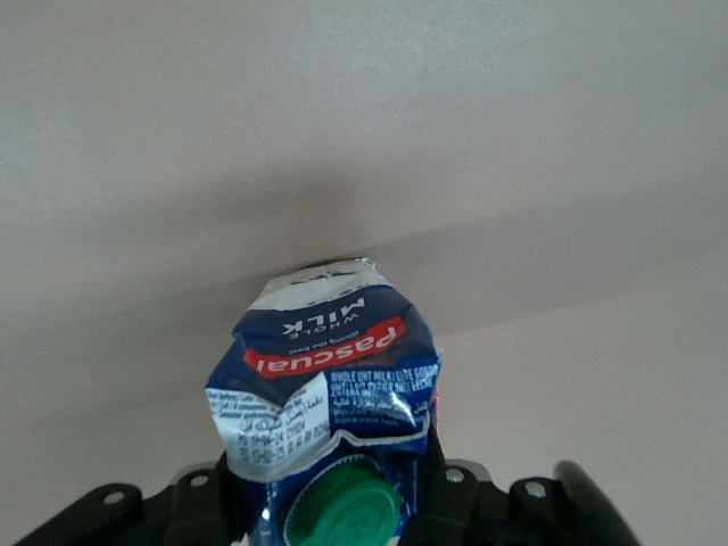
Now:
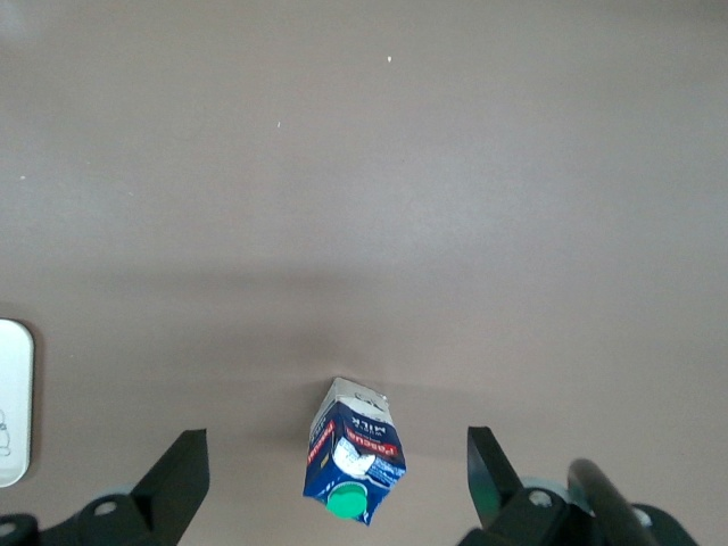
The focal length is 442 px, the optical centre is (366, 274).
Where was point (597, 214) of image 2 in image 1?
out of view
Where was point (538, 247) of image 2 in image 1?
out of view
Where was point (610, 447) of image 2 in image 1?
out of view
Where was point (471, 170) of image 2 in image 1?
out of view
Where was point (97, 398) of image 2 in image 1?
out of view
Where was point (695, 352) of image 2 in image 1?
out of view
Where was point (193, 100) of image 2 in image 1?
out of view
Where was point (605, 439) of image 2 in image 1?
out of view
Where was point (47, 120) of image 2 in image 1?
out of view
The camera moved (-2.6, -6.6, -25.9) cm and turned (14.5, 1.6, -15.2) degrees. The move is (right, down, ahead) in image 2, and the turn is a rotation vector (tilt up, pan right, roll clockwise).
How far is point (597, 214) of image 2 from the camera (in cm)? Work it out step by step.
In image 1: out of view, so can't triangulate
Depth by eye ~ 54.6 cm
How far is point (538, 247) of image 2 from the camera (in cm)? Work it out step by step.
In image 1: out of view, so can't triangulate
Depth by eye ~ 54.9 cm
